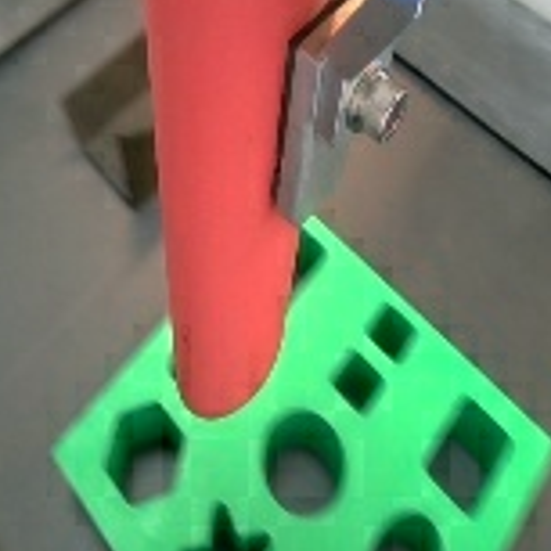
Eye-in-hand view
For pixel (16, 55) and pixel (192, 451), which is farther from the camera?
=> Pixel (16, 55).
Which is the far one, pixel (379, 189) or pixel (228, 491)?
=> Pixel (379, 189).
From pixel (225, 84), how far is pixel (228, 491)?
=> 0.275 metres.
